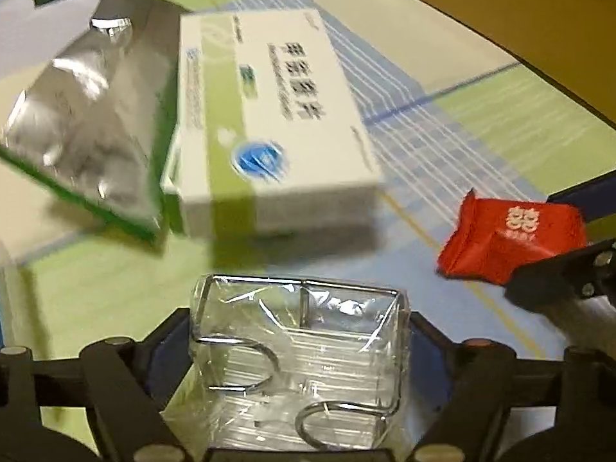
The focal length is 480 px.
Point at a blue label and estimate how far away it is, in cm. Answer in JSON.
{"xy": [257, 159], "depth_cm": 16.8}
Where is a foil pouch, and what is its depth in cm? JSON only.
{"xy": [92, 126], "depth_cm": 19.5}
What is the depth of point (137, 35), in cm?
22.0
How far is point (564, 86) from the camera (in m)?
0.295
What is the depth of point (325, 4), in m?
0.358
